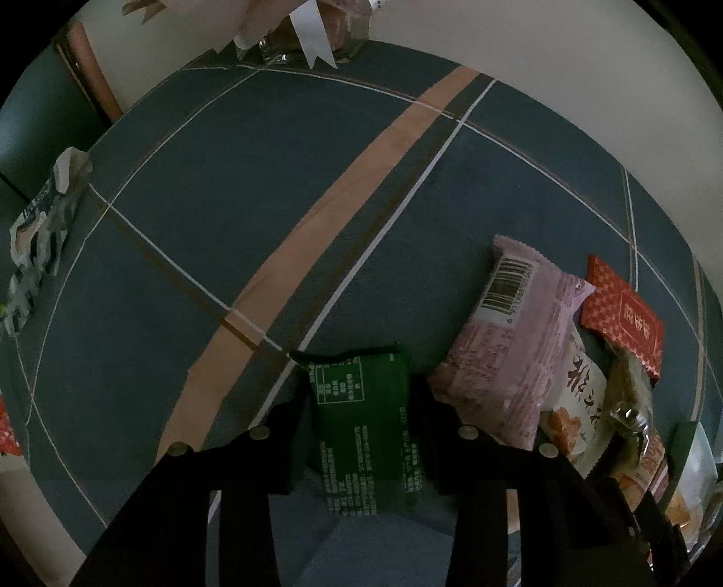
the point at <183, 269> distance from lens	146 mm
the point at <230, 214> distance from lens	156 mm
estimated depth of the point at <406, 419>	98 mm
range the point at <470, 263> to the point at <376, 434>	107 mm
